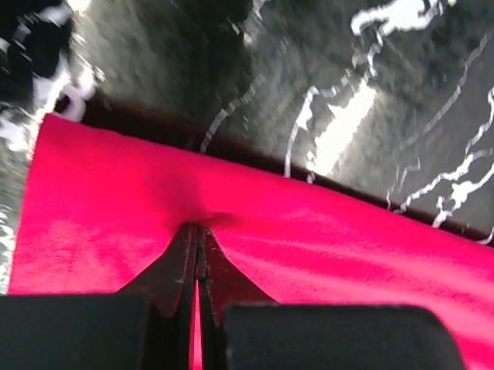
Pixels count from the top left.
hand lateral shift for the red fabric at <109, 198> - left by 0.032 metres
